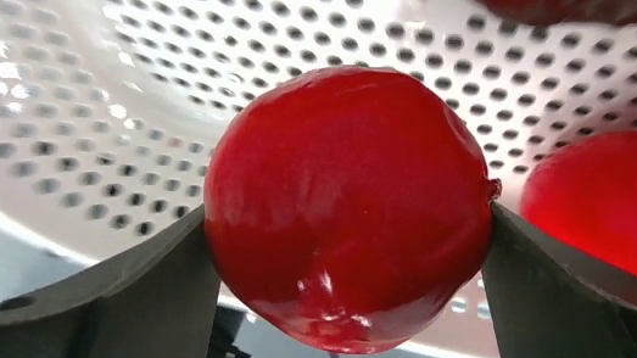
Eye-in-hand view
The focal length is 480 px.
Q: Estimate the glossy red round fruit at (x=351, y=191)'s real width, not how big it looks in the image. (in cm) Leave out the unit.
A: 6.9
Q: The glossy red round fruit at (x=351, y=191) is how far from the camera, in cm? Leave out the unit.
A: 10.4
